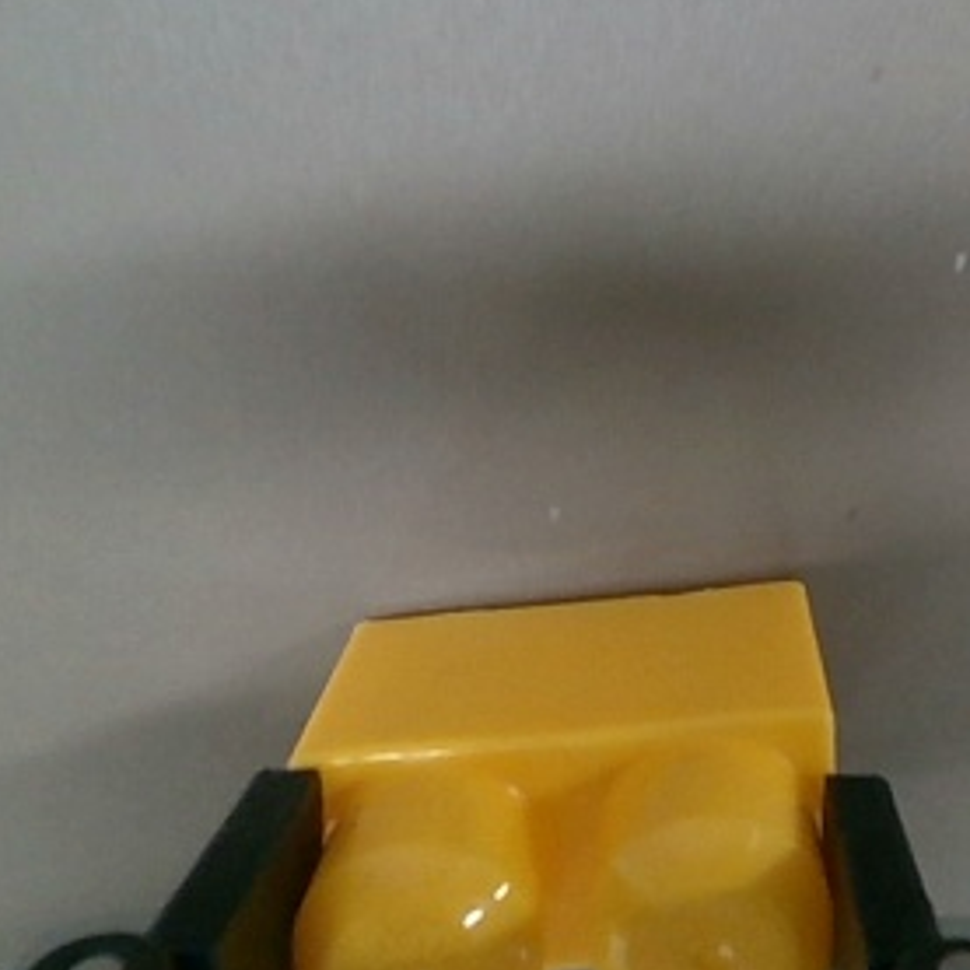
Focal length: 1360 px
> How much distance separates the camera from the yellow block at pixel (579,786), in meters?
0.155 m
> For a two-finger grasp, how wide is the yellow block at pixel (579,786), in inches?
2.1 in
